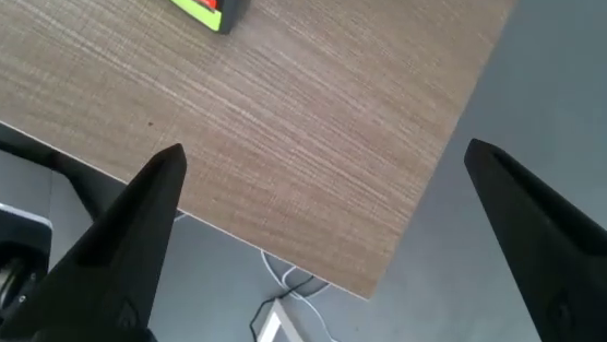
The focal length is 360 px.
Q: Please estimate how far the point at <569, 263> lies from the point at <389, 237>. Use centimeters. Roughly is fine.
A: 22cm
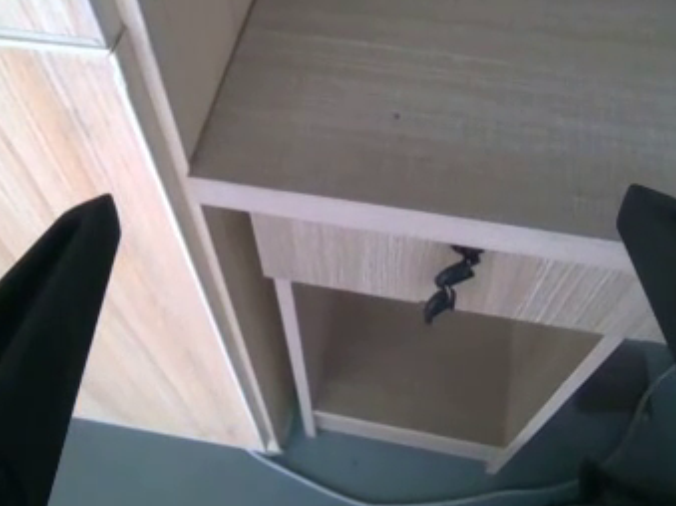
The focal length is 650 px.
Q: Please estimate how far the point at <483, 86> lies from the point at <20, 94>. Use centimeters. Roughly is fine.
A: 28cm
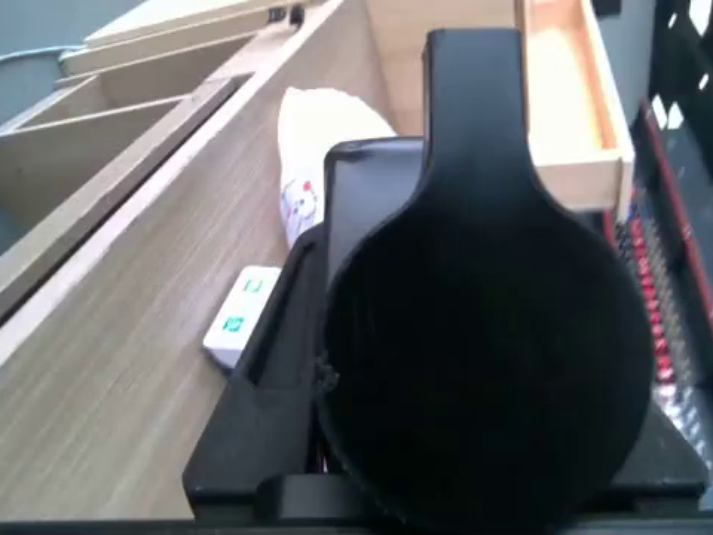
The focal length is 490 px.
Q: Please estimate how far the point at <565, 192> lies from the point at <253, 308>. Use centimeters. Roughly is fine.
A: 80cm
